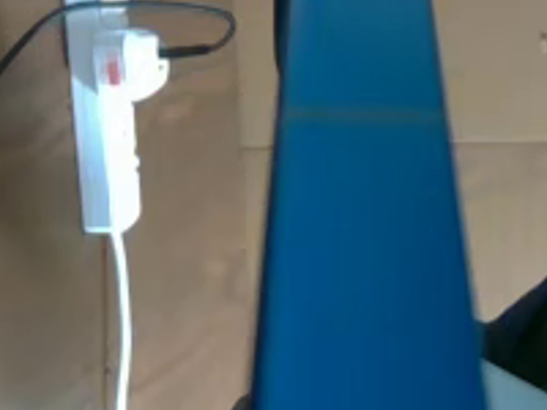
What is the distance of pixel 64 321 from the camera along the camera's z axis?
2.124 ft

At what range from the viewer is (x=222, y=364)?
3.304 feet

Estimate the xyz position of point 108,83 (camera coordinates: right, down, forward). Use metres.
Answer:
(-0.114, -0.086, 0.628)

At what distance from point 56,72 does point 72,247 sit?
0.127m

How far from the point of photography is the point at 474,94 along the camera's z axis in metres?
0.966

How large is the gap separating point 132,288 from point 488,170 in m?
0.429

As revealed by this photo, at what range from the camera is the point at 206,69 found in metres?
0.956

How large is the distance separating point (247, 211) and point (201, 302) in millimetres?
203

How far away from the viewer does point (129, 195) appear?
697 millimetres

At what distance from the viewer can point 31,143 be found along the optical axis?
0.600 m

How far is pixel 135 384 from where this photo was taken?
30.49 inches

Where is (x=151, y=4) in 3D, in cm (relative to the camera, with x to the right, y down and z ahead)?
(-10.1, -16.9, 74.3)

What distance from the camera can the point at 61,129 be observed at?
638mm

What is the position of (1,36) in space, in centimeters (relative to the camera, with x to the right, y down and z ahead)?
(-16.8, -10.6, 56.1)

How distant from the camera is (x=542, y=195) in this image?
0.967 meters
